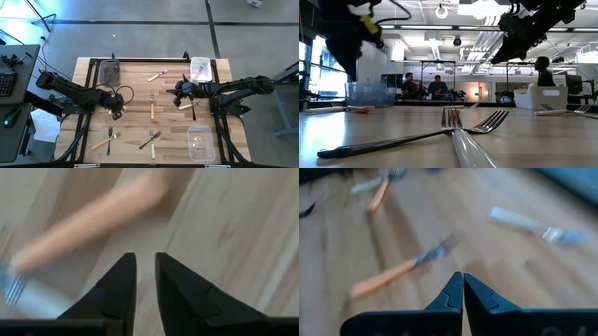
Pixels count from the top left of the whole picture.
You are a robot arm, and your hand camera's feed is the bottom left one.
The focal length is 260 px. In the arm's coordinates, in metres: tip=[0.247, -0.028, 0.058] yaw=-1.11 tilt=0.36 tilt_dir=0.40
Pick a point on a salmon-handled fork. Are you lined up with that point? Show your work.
Salmon-handled fork: pixel (85, 225)
Where the gripper would land: (136, 248)
Error right in the picture ≈ -0.033 m
Error up in the picture ≈ 0.016 m
Picture right, in the arm's axes = (cos(yaw), sin(yaw)) = (cos(-1.11), sin(-1.11)) = (0.445, -0.896)
Picture up, in the arm's axes = (-sin(yaw), cos(yaw)) = (0.896, 0.445)
Move = error right × picture right + error up × picture up = -0.033 × (0.445, -0.896) + 0.016 × (0.896, 0.445) = (0.000, 0.037) m
Target = tip + move = (0.247, -0.028) + (0.000, 0.037) = (0.247, 0.009) m
Length of the move = √(0.000² + 0.037²) = 0.037 m
Lined up (within 0.02 m)? 0.037 ≥ 0.02, so no
